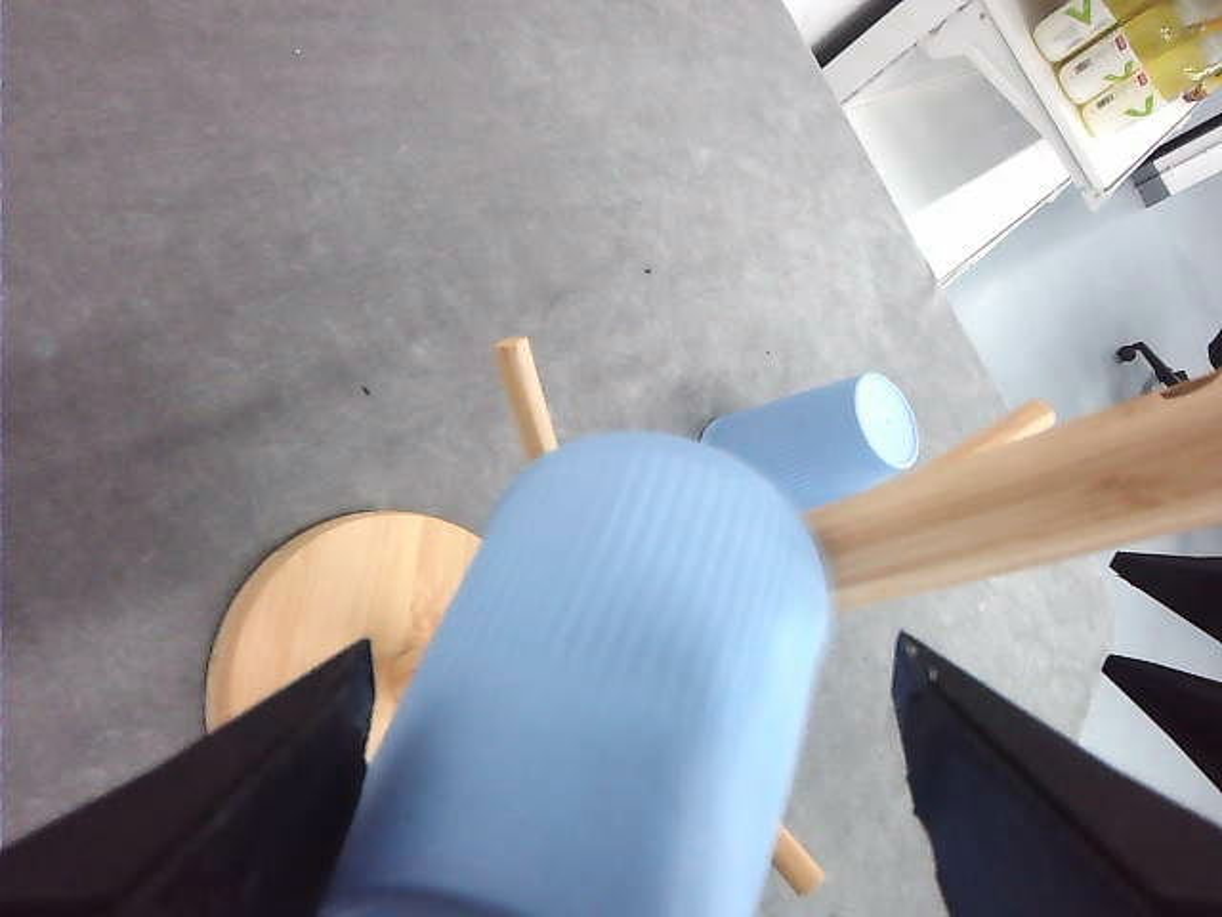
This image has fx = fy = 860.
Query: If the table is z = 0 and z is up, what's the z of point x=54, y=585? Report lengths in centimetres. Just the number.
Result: 0.0
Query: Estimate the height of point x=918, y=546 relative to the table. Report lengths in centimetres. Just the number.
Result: 25.9
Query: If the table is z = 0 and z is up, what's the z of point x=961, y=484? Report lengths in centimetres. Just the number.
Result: 27.1
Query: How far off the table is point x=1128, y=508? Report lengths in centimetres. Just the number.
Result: 29.8
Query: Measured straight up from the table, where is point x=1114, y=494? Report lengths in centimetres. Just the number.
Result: 29.7
